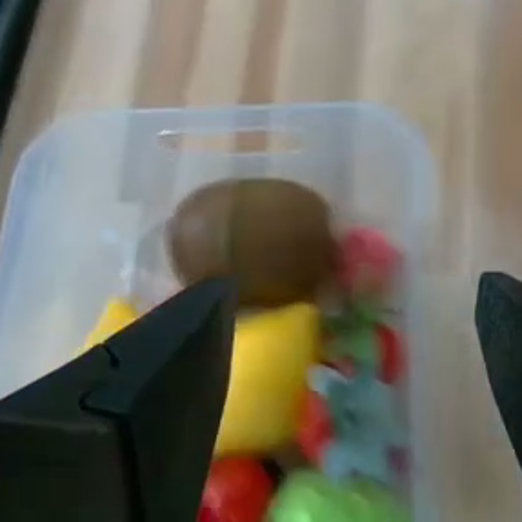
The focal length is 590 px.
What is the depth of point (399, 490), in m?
0.22
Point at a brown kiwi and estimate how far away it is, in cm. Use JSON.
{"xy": [257, 231], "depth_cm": 21.2}
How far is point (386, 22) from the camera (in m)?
0.30
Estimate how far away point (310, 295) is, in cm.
22.0
